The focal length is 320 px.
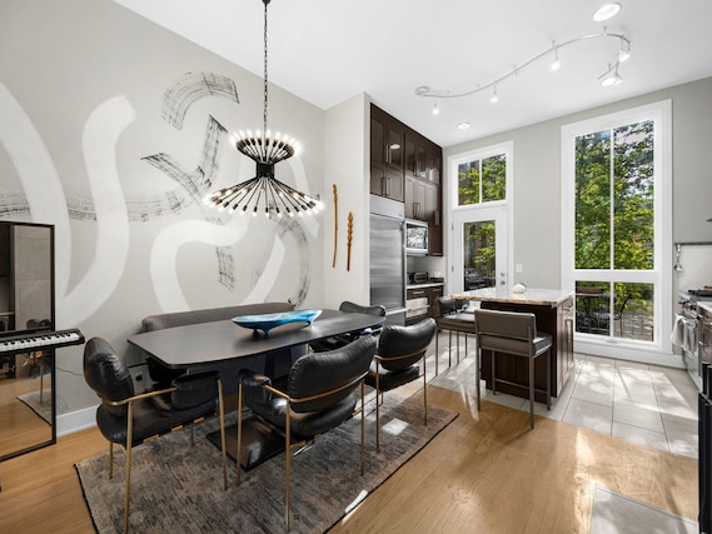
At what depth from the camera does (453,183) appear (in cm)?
577

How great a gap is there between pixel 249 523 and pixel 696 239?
5.10 m

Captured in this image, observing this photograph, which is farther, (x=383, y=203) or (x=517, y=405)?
(x=383, y=203)

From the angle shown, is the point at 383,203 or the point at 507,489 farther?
the point at 383,203

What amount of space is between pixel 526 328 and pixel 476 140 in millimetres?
4066

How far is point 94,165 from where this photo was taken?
255cm

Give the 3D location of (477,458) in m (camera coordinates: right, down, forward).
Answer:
(0.81, 1.27, 2.08)

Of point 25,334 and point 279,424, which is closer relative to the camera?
point 279,424

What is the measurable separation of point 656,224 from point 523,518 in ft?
13.5

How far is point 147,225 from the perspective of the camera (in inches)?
111

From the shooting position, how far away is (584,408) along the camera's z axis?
2728 mm

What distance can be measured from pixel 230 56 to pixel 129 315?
8.95 feet

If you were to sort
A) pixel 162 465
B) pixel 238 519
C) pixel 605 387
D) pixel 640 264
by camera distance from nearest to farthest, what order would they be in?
pixel 238 519 → pixel 162 465 → pixel 605 387 → pixel 640 264

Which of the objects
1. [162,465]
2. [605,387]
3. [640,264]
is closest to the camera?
[162,465]

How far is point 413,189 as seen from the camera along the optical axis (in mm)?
5108

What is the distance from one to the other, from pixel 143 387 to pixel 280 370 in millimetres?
1169

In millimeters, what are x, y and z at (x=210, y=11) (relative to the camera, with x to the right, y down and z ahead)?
(-1232, -2177, 2738)

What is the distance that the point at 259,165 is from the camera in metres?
2.30

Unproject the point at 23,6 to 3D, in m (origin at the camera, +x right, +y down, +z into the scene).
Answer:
(-2.32, -1.82, 2.28)

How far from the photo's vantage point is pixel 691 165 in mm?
3593

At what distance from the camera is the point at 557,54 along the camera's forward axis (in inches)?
125

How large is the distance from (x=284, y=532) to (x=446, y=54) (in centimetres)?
406

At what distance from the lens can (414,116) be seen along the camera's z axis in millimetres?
4664
